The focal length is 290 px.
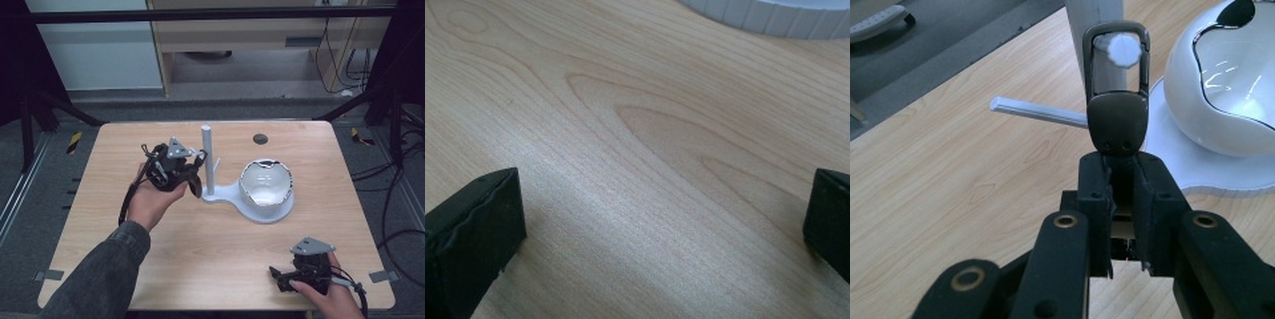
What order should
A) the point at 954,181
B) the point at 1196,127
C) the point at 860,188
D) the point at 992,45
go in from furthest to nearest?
1. the point at 992,45
2. the point at 860,188
3. the point at 954,181
4. the point at 1196,127

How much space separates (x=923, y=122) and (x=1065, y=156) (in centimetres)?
19.3

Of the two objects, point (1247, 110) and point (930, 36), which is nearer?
point (1247, 110)

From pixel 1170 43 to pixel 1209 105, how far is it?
208 mm

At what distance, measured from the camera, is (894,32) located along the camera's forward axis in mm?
1671

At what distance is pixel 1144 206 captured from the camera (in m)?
0.085

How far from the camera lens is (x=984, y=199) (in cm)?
30.1

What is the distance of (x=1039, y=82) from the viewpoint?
1.226ft

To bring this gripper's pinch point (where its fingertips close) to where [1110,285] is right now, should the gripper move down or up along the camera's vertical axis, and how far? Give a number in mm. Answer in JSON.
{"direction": "down", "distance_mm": 96}

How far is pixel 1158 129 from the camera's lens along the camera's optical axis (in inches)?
11.29

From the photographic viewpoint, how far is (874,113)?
53.29 inches

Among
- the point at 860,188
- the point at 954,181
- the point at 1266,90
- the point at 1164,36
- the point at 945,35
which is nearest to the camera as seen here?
the point at 1266,90

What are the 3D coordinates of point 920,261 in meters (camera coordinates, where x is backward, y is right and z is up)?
(-0.281, -0.132, -0.095)

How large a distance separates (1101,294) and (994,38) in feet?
4.859

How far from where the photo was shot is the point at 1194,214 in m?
0.073

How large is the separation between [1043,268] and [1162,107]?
0.909ft

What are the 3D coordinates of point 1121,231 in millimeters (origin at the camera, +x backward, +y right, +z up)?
(-109, 23, -28)

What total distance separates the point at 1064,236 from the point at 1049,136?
26.2cm

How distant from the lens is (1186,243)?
6.7cm

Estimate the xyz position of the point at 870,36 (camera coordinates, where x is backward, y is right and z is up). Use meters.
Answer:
(-1.598, -0.997, 0.643)

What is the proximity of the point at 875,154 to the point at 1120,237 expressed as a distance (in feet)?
1.156

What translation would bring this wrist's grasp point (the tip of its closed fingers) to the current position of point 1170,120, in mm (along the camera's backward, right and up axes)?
(-177, 92, 48)

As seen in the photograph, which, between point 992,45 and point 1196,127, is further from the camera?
point 992,45

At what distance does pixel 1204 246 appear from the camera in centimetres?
6.0

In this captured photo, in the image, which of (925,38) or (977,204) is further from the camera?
(925,38)

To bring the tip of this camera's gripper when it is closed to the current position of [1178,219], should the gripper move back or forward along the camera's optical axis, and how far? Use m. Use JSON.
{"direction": "back", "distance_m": 0.036}

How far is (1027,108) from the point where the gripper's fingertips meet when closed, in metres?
0.052
